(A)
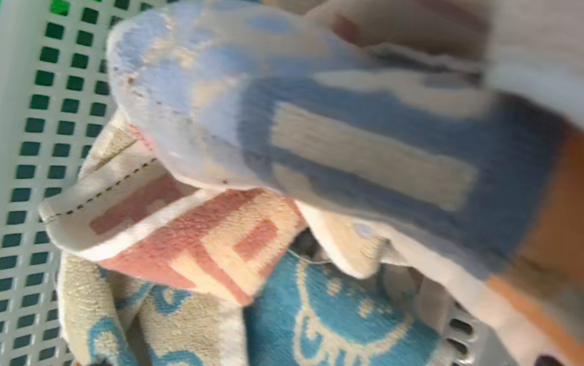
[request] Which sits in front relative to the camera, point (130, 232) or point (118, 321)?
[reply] point (130, 232)
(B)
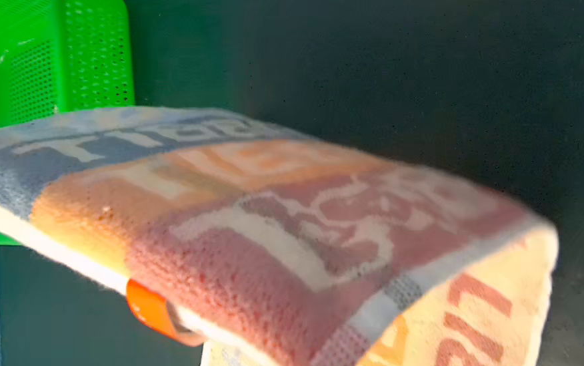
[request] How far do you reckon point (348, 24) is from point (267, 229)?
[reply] 238 mm
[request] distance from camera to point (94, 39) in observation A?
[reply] 216 mm
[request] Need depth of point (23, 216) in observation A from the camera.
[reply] 223 mm
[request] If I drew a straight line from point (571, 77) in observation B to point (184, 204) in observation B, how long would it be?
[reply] 226 mm
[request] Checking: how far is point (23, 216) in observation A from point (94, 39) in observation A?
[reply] 87 mm
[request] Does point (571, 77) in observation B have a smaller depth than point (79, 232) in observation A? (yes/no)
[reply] no
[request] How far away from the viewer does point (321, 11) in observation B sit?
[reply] 334 mm
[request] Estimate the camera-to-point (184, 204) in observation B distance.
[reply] 137 mm
